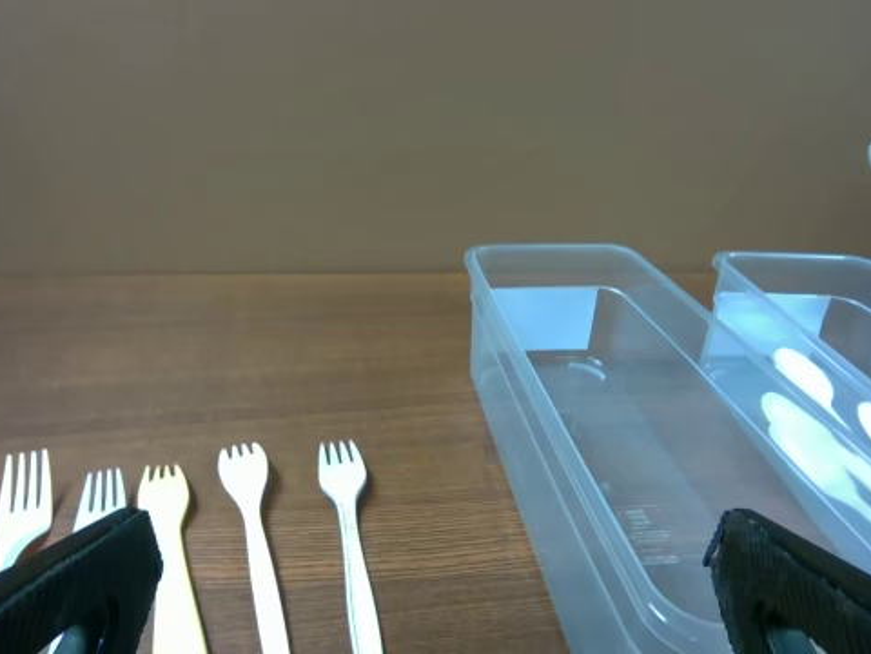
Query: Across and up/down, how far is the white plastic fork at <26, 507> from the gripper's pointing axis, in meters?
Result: 0.232 meters to the left, then 0.161 meters down
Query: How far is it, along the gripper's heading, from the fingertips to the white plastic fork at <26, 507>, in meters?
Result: 0.178 meters
